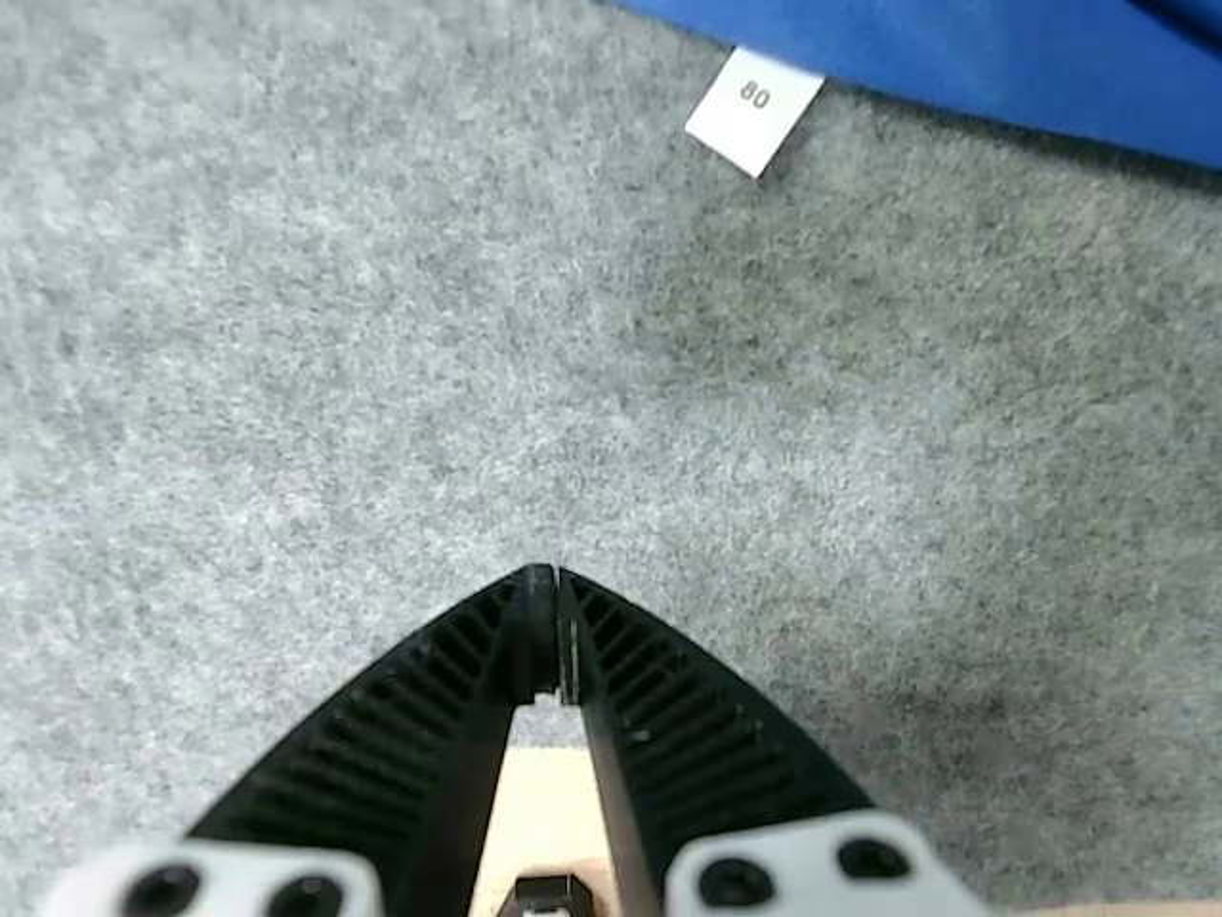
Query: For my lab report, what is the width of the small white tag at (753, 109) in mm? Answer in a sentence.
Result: Edge to edge, the small white tag at (753, 109) spans 14 mm.
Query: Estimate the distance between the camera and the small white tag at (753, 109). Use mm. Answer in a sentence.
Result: The small white tag at (753, 109) is at a depth of 136 mm.
